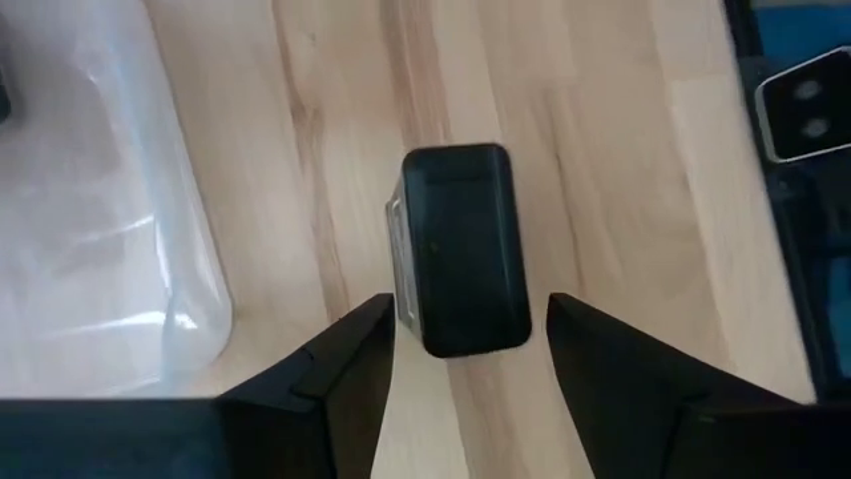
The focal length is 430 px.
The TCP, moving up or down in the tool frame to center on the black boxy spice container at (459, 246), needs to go 1.5 centimeters up.
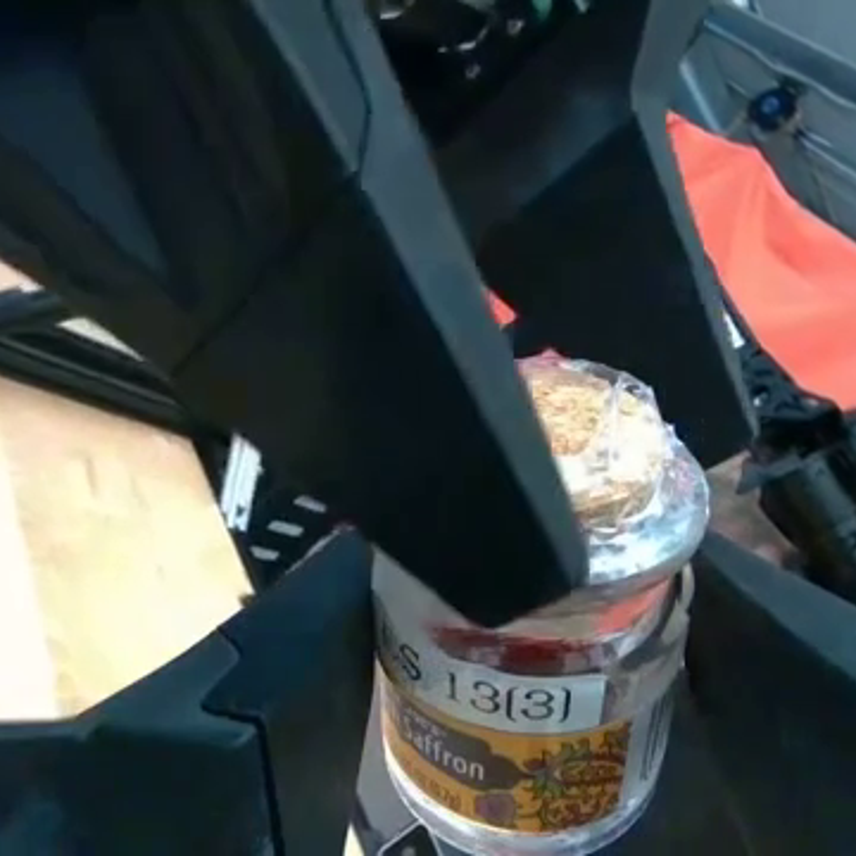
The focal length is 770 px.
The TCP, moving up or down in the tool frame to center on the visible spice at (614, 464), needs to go 2.4 centimeters up.
